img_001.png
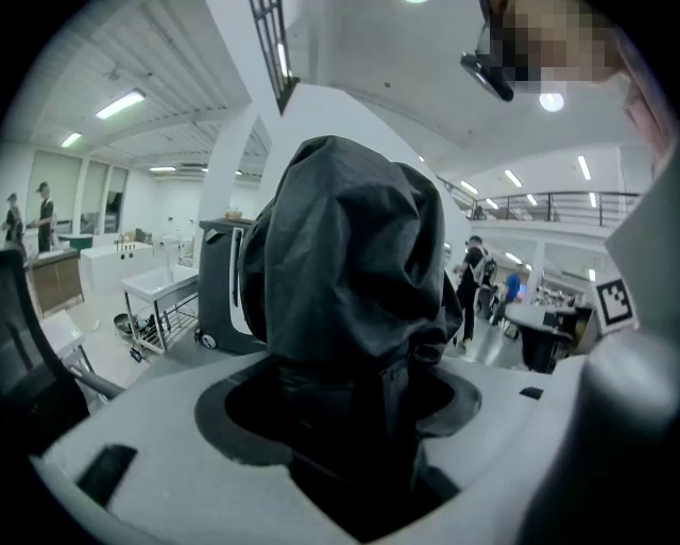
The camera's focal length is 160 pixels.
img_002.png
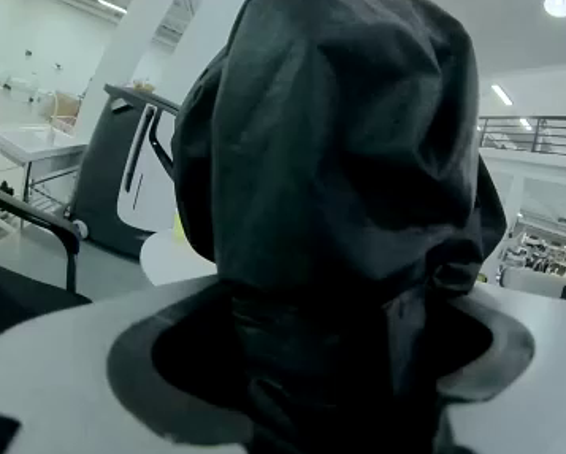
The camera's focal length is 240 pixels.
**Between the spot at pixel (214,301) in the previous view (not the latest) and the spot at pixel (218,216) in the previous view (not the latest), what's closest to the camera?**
the spot at pixel (214,301) in the previous view (not the latest)

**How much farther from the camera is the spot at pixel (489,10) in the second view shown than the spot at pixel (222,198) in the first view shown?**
1.26m

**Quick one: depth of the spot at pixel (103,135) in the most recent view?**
approximately 1.29m

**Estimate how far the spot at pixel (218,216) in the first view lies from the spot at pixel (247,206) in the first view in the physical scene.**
approximately 3.24m

